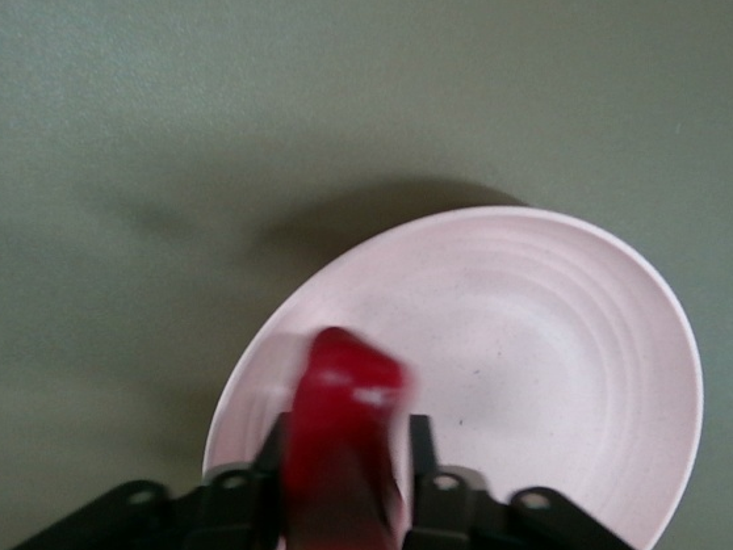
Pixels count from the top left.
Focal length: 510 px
The pepper at (339, 456) appears at a camera distance of 13 centimeters.
Going straight from the pink plate at (552, 357) to the pepper at (339, 456) covers 11 centimeters.
The pink plate at (552, 357) lies at roughly 21 centimeters from the camera.
Between the surface at (711, 519) and the surface at (406, 184), the one that comes first in depth is the surface at (406, 184).
The straight-line distance between the surface at (526, 193) and the surface at (406, 184) is 5 centimeters.
The estimated depth of the surface at (526, 193) from the camera is 20 centimeters.
From the surface at (283, 26) to the surface at (132, 67) it is 5 centimeters.
